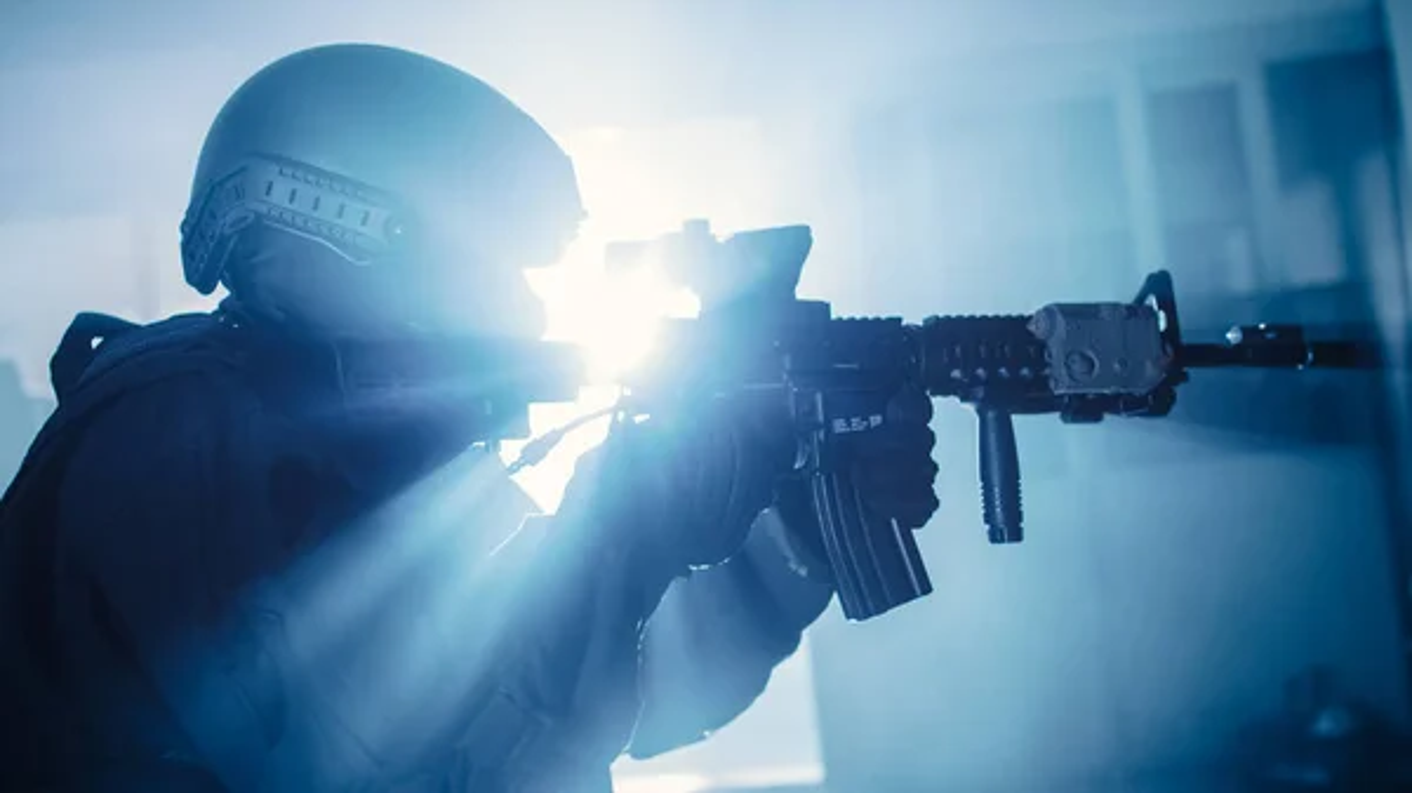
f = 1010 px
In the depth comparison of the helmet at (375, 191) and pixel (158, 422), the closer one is pixel (158, 422).
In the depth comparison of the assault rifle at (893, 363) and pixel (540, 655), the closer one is pixel (540, 655).
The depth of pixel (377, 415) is 60 cm.
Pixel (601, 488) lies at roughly 63 cm from the camera.
